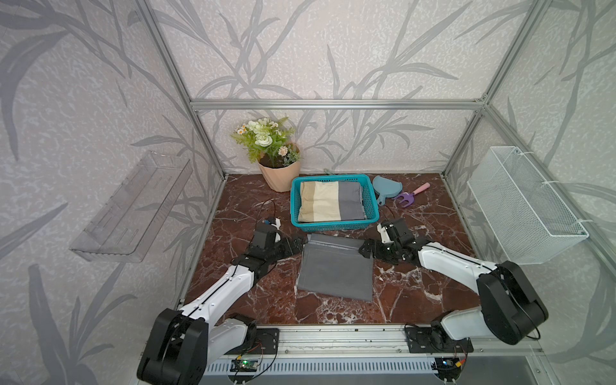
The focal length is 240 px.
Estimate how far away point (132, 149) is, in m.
0.705
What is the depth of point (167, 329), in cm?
41.3
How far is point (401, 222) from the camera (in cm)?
72.1
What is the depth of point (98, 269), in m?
0.607
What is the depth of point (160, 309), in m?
0.828
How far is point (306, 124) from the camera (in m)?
1.060
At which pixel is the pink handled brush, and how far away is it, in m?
(426, 185), 1.166 m
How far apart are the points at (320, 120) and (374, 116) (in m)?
0.242
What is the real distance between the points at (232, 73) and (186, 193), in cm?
51.4
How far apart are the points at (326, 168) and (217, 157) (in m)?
0.556
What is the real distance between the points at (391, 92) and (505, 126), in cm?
43.1
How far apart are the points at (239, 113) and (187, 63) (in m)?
0.240
